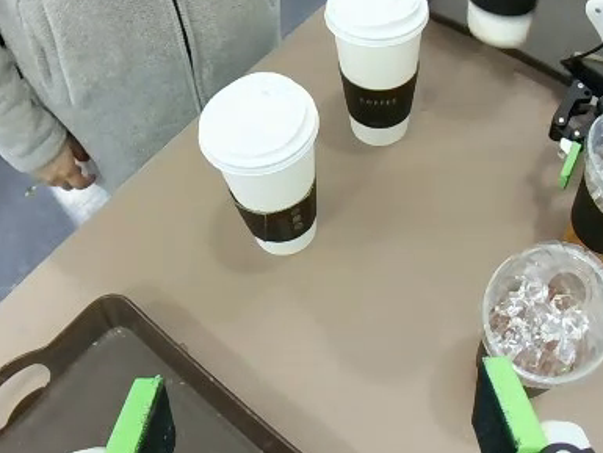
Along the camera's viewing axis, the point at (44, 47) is 518mm out.
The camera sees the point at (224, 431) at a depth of 455mm.
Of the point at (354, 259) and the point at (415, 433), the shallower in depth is the point at (415, 433).
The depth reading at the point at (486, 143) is 574mm.
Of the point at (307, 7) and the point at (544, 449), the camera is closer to the point at (544, 449).
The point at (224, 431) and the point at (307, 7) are 2017mm apart.
